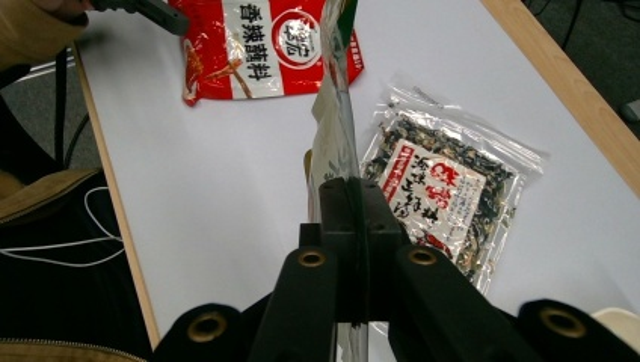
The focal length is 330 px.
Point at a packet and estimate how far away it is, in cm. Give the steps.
Location: (452, 171)
Edges: (370, 147), (511, 221)
Apparent span = sqrt((511 - 370)^2 + (221 - 147)^2) = 159 px
Physical span: about 16.0 cm
Depth = focal length * physical span / apparent span = 330 * 16.0 / 159 = 33.2 cm
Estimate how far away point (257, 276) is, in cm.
31.5
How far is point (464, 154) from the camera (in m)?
0.350
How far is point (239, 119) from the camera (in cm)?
37.0
